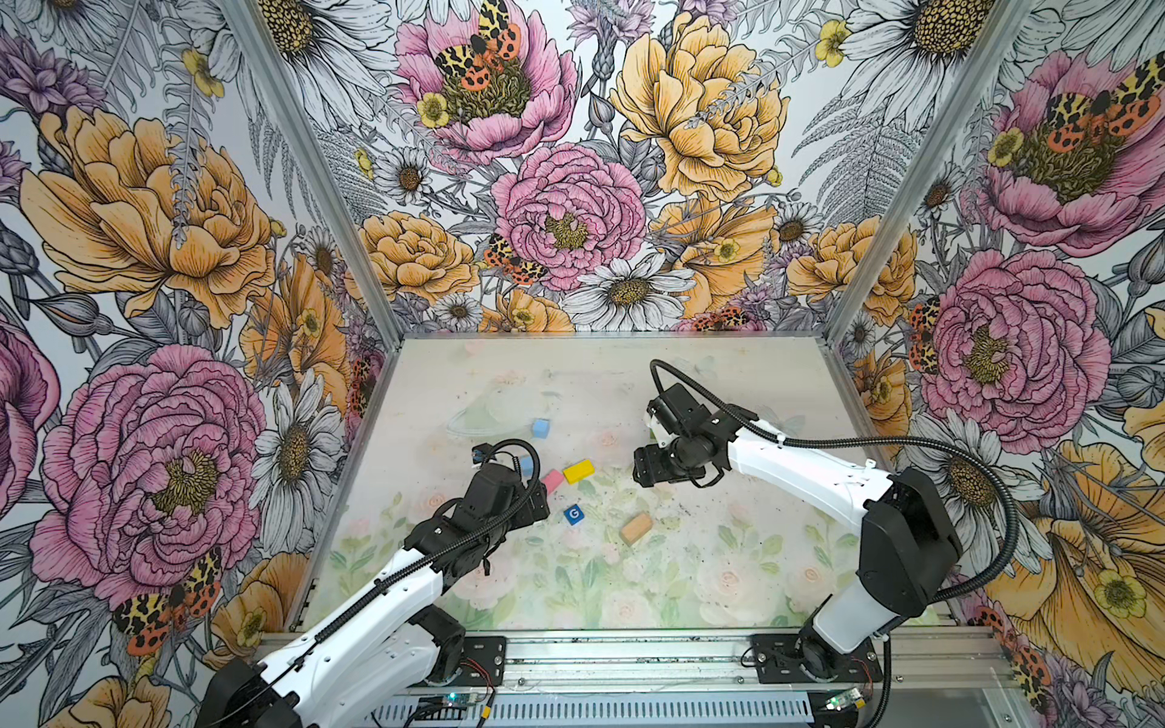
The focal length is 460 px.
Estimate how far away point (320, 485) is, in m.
0.94
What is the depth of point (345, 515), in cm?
92.3
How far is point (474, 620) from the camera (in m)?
0.80
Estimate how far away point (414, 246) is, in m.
1.07
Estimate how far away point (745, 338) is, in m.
1.27
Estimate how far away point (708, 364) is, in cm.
120.4
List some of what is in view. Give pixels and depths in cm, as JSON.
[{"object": "aluminium front rail", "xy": [694, 667], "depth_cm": 75.8}]
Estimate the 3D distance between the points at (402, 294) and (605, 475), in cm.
69.2
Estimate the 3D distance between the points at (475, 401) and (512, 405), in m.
0.09
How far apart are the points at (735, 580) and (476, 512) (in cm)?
50.6
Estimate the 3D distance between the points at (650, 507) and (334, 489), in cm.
68.4
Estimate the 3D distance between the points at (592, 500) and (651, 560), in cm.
16.4
